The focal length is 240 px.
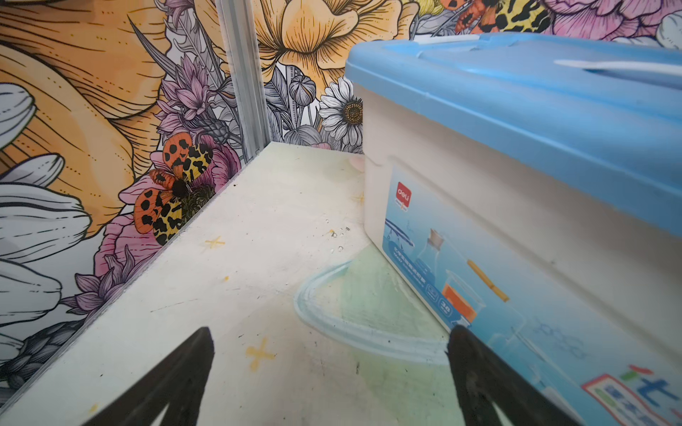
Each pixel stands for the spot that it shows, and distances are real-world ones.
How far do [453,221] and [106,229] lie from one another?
34.5 centimetres

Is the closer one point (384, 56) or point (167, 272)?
point (384, 56)

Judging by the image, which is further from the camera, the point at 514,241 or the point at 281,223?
the point at 281,223

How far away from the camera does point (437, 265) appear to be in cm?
17.2

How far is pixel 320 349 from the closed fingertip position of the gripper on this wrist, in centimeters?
11.6

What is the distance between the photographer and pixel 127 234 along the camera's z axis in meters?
0.29

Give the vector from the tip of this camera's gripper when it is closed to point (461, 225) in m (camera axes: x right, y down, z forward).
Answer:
(0.074, -0.040, 0.043)

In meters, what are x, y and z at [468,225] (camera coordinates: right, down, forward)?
(0.075, 0.010, 0.133)

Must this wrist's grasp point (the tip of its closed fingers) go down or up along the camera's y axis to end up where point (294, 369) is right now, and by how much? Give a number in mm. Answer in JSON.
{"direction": "down", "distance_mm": 67}

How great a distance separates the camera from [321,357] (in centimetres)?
19.0

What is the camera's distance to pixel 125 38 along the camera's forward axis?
0.822 feet

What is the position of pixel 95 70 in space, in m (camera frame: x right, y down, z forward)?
(-0.230, -0.123, 0.230)

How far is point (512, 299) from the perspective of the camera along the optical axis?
0.12 metres

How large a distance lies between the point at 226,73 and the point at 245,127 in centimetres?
8.8

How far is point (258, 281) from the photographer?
241 mm

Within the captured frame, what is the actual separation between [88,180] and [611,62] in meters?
0.43

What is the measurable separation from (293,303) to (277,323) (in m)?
0.02

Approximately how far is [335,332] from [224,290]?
115 mm

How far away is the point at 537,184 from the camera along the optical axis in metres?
0.09

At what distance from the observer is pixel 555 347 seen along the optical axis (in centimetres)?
11.3

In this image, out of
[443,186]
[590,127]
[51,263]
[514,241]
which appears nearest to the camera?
[590,127]

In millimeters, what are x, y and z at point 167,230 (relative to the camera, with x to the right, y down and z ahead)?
(-236, 33, 341)

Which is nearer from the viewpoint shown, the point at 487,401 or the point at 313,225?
the point at 487,401

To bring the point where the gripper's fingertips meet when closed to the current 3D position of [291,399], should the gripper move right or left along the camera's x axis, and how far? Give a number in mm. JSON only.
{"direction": "left", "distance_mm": 30}

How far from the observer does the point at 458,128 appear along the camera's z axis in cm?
10.4

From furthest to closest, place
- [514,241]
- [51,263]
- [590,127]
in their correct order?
[51,263] → [514,241] → [590,127]

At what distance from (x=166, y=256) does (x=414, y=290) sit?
26.1 centimetres
